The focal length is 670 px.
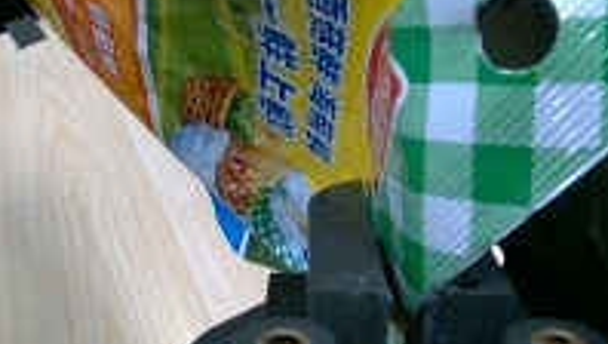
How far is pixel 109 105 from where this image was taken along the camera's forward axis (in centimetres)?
40.0

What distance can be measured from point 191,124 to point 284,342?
4.17 inches

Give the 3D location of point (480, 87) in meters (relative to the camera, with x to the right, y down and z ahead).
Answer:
(0.019, -0.009, 0.071)

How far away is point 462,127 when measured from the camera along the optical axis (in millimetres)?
72

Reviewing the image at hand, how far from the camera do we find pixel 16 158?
1.240 ft

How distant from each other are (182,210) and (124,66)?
0.497 ft

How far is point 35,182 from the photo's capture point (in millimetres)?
357

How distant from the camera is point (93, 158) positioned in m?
0.365

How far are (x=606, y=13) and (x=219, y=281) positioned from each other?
237 mm

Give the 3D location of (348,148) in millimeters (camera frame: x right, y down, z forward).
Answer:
(8, -4, 113)

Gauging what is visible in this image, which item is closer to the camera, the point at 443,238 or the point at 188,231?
the point at 443,238

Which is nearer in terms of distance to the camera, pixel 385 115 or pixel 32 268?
pixel 385 115

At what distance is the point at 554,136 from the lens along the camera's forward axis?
6.8 centimetres

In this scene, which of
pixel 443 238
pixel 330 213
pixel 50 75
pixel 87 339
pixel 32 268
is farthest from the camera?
pixel 50 75

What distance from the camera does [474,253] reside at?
0.245ft

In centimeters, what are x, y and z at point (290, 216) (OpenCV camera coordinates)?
(-0.3, 1.1, 16.5)

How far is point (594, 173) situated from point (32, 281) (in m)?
0.260

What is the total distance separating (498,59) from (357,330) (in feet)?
0.113

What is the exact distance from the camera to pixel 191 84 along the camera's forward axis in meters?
0.162

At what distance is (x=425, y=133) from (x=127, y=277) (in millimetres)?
243

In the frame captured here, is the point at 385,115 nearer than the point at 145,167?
Yes

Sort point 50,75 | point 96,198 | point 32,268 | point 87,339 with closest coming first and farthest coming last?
point 87,339 < point 32,268 < point 96,198 < point 50,75

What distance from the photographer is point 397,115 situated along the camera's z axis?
77 millimetres
